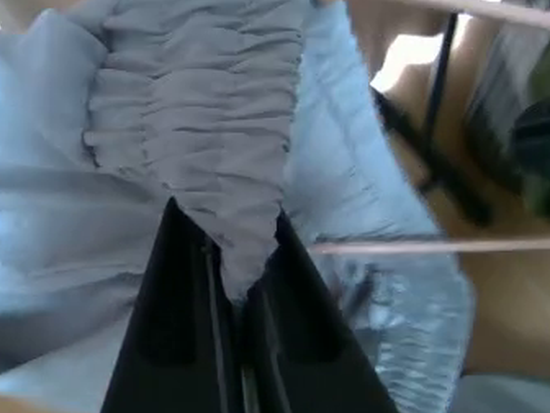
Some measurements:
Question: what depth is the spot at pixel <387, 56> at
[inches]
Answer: Somewhere near 46.5 in.

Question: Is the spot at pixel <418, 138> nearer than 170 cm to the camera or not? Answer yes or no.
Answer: Yes.

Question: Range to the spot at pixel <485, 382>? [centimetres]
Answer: Its depth is about 79.6 cm.

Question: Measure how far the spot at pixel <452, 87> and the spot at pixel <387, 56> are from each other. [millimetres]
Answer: Roughly 156 mm.

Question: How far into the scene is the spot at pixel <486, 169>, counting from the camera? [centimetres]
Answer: Looks like 114.7 cm.

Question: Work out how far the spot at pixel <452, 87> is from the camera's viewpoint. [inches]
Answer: About 47.6 in from the camera.

